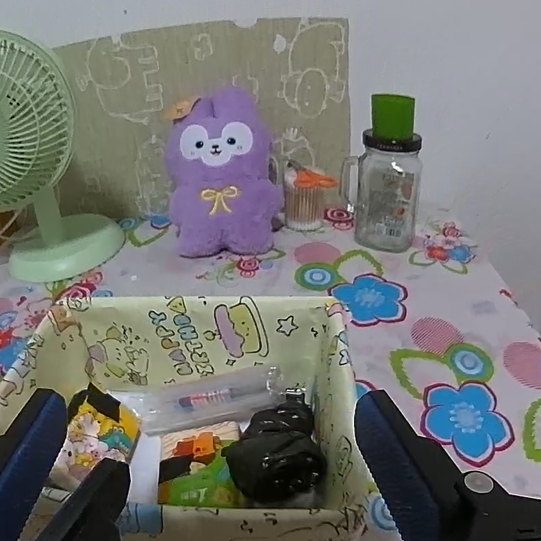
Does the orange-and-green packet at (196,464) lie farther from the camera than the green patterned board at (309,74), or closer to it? Closer.
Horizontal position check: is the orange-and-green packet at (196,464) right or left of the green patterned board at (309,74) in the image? Left.
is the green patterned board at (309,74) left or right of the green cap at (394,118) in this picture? Left.
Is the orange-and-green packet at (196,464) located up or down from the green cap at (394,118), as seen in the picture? Down.
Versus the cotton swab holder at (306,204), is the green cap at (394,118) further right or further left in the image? Right.
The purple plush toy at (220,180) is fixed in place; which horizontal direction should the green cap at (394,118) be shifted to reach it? Left.
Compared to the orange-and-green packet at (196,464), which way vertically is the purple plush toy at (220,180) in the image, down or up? Up.
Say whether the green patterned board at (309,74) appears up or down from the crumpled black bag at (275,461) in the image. Up.
